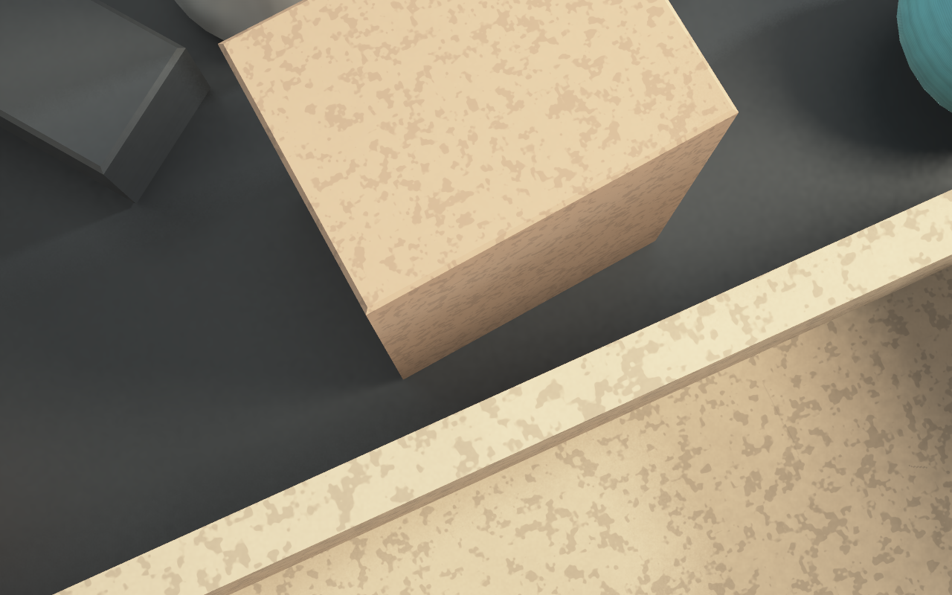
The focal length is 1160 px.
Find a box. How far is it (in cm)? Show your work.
Pixel: (480, 146)
Edges: (309, 212), (675, 11)
Size in pixels = √((675 − 309)² + (212 − 11)²) = 418 px
True size ≈ 6.8 cm
Distance = focal length × true size ÷ size in pixels = 1160 × 6.8 ÷ 418 = 18.9 cm
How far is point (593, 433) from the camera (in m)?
0.265
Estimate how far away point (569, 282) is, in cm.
26.4
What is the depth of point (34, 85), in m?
0.255
